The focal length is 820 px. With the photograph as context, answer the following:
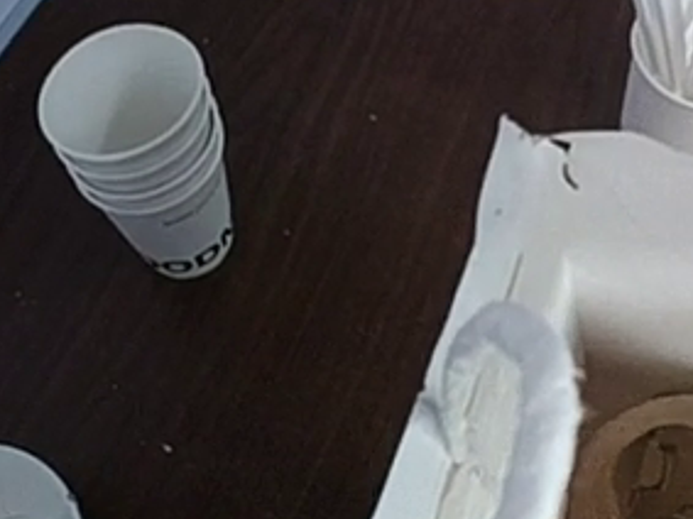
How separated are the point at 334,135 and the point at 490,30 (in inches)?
6.03

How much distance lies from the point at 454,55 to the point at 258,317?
0.247 m

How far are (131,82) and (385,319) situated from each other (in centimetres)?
21.0

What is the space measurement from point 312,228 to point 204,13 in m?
0.219

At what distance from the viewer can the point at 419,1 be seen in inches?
24.58

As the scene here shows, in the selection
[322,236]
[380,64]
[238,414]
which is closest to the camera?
[238,414]

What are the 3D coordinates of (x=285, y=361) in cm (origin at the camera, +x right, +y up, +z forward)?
(-3.7, -6.2, 49.8)

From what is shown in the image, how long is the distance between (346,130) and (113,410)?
24.7 cm

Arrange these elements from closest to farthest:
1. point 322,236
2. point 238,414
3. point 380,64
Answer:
point 238,414 < point 322,236 < point 380,64

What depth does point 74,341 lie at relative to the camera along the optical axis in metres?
0.509

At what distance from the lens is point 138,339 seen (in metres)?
0.508

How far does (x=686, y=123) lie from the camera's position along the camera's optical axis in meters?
0.452

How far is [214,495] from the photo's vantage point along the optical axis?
0.462m

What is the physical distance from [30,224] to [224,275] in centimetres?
15.0

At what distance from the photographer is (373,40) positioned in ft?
1.997

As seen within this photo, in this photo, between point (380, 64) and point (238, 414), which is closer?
point (238, 414)

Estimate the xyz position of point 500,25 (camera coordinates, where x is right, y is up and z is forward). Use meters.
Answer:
(0.121, 0.177, 0.610)

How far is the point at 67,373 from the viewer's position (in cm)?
50.0

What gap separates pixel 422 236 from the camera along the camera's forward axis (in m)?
0.532

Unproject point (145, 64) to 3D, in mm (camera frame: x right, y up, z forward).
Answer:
(-105, 102, 417)

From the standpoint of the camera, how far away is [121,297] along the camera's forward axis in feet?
1.717
